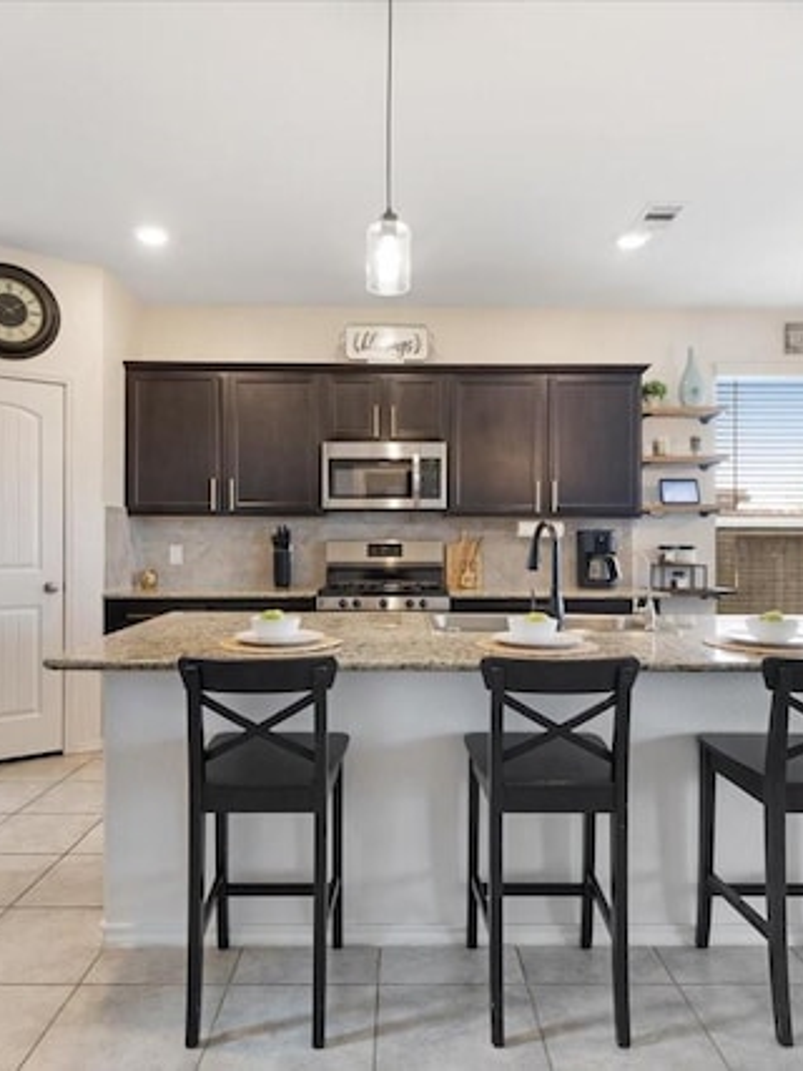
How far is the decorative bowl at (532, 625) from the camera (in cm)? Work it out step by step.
Edges: (507, 626), (558, 626)
Physical size ≈ 14.2 cm
Apparent size = 558 - 507 = 51 px
Focal length ≈ 790 px
Distance from the camera = focal length · physical size / apparent size = 790 · 14.2 / 51 = 220.0 cm
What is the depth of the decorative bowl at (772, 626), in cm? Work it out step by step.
Edges: (747, 626), (797, 629)
Physical size ≈ 14.6 cm
Apparent size = √((797 - 747)² + (629 - 626)²) = 50 px
Distance from the camera = focal length · physical size / apparent size = 790 · 14.6 / 50 = 230.7 cm
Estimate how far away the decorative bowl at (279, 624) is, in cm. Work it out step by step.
Edges: (250, 626), (301, 626)
Physical size ≈ 14.3 cm
Apparent size = 301 - 250 = 51 px
Distance from the camera = focal length · physical size / apparent size = 790 · 14.3 / 51 = 221.5 cm
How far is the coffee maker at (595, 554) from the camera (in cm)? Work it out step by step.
Edges: (598, 527), (598, 588)
Physical size ≈ 38.1 cm
Apparent size = 588 - 527 = 61 px
Distance from the camera = focal length · physical size / apparent size = 790 · 38.1 / 61 = 493.4 cm
